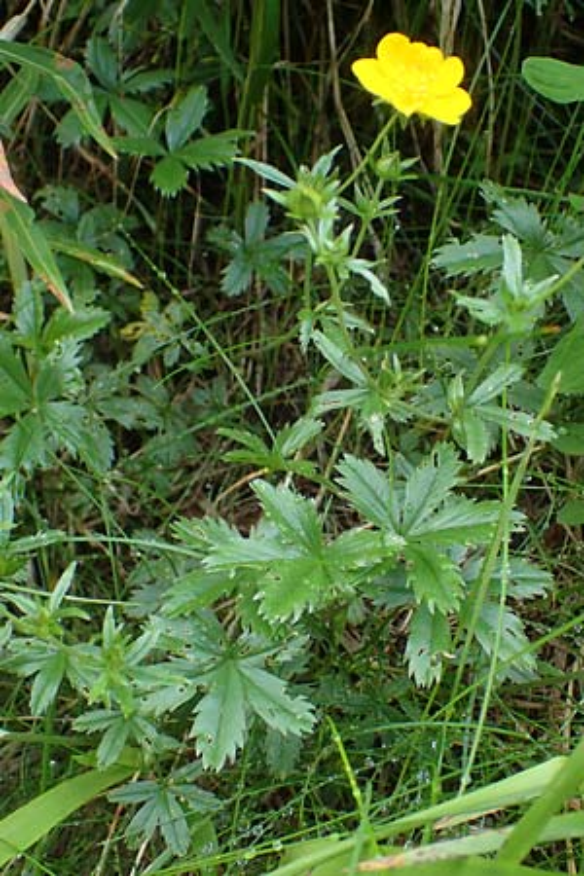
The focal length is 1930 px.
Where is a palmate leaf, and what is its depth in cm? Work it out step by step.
Location: (238, 703)
Edge pixels: (191, 732), (302, 697)
Span in the image = sqrt((302 - 191)^2 + (732 - 697)^2) = 116 px
Actual span: about 2.2 cm
Distance from the camera = focal length * actual span / span in the image = 1930 * 2.2 / 116 = 36.6 cm
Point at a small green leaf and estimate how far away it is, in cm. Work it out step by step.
Location: (427, 645)
Edge pixels: (423, 686), (427, 606)
Span in the image = sqrt((427 - 423)^2 + (686 - 606)^2) = 80 px
Actual span: about 1.5 cm
Distance from the camera = focal length * actual span / span in the image = 1930 * 1.5 / 80 = 36.2 cm
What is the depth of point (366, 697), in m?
0.400
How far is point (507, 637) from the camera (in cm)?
36.7
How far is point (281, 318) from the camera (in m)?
0.502
